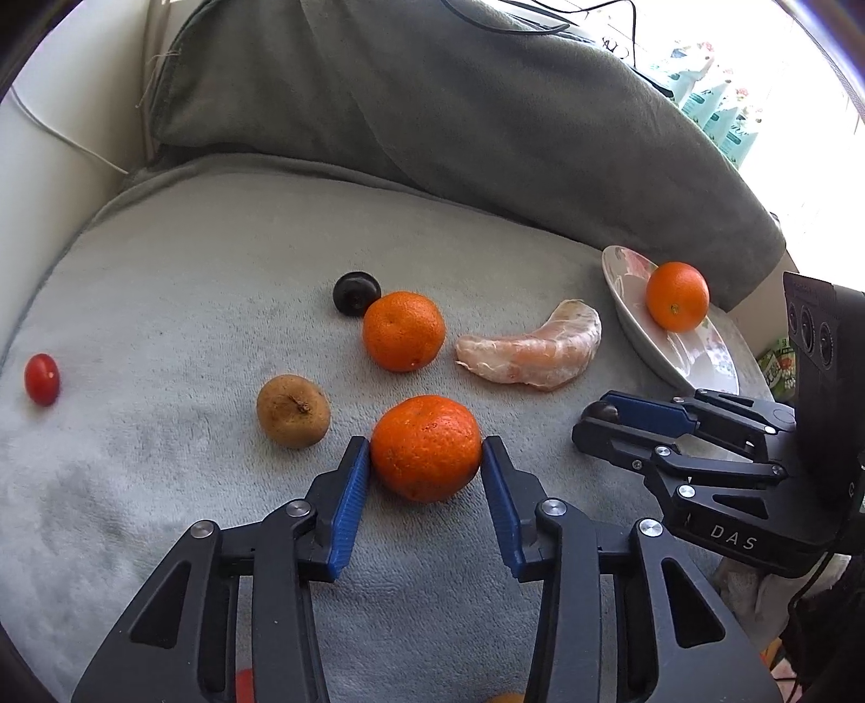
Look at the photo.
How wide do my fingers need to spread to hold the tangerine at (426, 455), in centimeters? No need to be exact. Roughly 4cm
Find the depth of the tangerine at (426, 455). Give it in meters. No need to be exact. Roughly 0.10m
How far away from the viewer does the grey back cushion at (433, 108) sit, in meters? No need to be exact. Roughly 0.20m
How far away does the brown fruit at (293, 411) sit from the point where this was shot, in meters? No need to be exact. Roughly 0.11m
